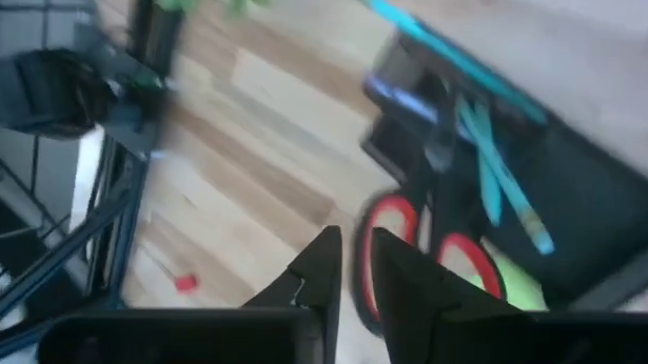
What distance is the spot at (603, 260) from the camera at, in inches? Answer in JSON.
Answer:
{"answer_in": 9.8}
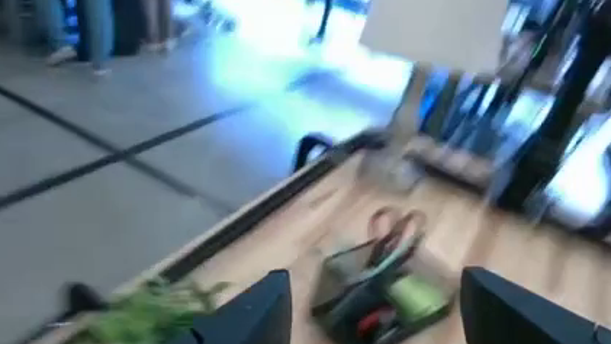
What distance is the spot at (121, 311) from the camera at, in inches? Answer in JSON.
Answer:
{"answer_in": 16.4}
